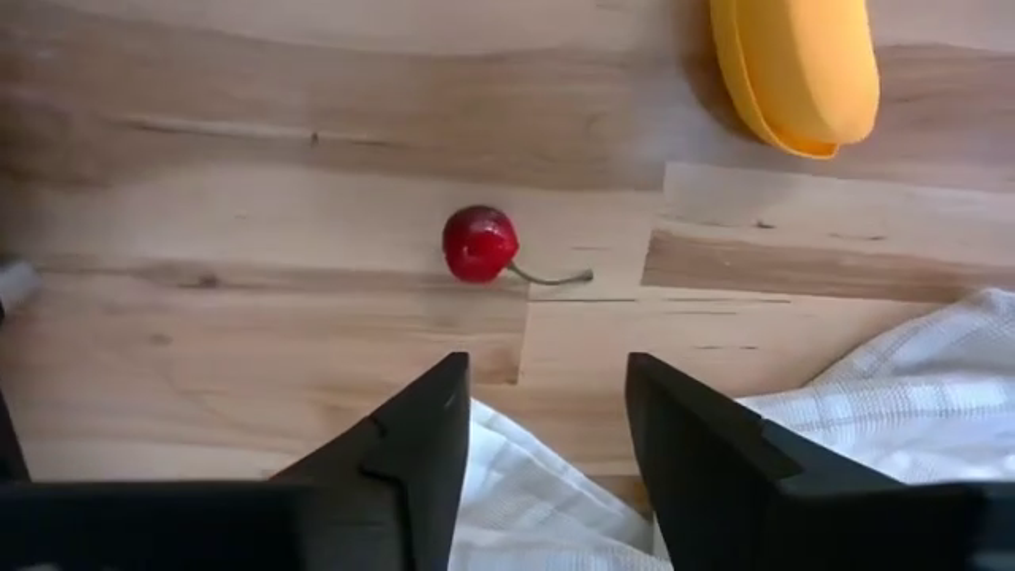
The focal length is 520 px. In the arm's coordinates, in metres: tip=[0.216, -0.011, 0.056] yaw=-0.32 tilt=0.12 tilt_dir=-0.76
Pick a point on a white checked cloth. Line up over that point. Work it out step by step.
White checked cloth: pixel (888, 381)
Going straight down, the gripper lands at: (517, 262)
Offset right in the picture ≈ 0.132 m
Offset up in the picture ≈ -0.043 m
Picture right, in the arm's axes = (cos(yaw), sin(yaw)) = (cos(-0.32), sin(-0.32)) = (0.949, -0.315)
Picture up, in the arm's axes = (-sin(yaw), cos(yaw)) = (0.315, 0.949)
Move = offset right * picture right + offset up * picture up = 0.132 * (0.949, -0.315) + (-0.043) * (0.315, 0.949) = (0.112, -0.082) m
Goal = tip + move = (0.216, -0.011) + (0.112, -0.082) = (0.328, -0.093) m
Distance to move = sqrt(0.112^2 + (-0.082)^2) = 0.139 m
Lined up before the move (within 0.02 m)? 0.139 >= 0.02, so no
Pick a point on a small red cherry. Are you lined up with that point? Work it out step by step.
Small red cherry: pixel (481, 246)
Going straight down, the gripper lands at: (517, 262)
Offset right in the picture ≈ -0.013 m
Offset up in the picture ≈ 0.010 m
Picture right, in the arm's axes = (cos(yaw), sin(yaw)) = (cos(-0.32), sin(-0.32)) = (0.949, -0.315)
Picture up, in the arm's axes = (-sin(yaw), cos(yaw)) = (0.315, 0.949)
Move = offset right * picture right + offset up * picture up = -0.013 * (0.949, -0.315) + 0.010 * (0.315, 0.949) = (-0.009, 0.014) m
Goal = tip + move = (0.216, -0.011) + (-0.009, 0.014) = (0.207, 0.003) m
Distance to move = sqrt((-0.009)^2 + 0.014^2) = 0.017 m
Lined up (within 0.02 m)? 0.017 < 0.02, so yes
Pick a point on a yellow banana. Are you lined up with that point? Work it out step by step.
Yellow banana: pixel (796, 72)
Going straight down, the gripper lands at: (517, 262)
Offset right in the picture ≈ 0.068 m
Offset up in the picture ≈ 0.061 m
Picture right, in the arm's axes = (cos(yaw), sin(yaw)) = (cos(-0.32), sin(-0.32)) = (0.949, -0.315)
Picture up, in the arm's axes = (-sin(yaw), cos(yaw)) = (0.315, 0.949)
Move = offset right * picture right + offset up * picture up = 0.068 * (0.949, -0.315) + 0.061 * (0.315, 0.949) = (0.084, 0.036) m
Goal = tip + move = (0.216, -0.011) + (0.084, 0.036) = (0.300, 0.025) m
Distance to move = sqrt(0.084^2 + 0.036^2) = 0.091 m
Lined up (within 0.02 m)? 0.091 >= 0.02, so no
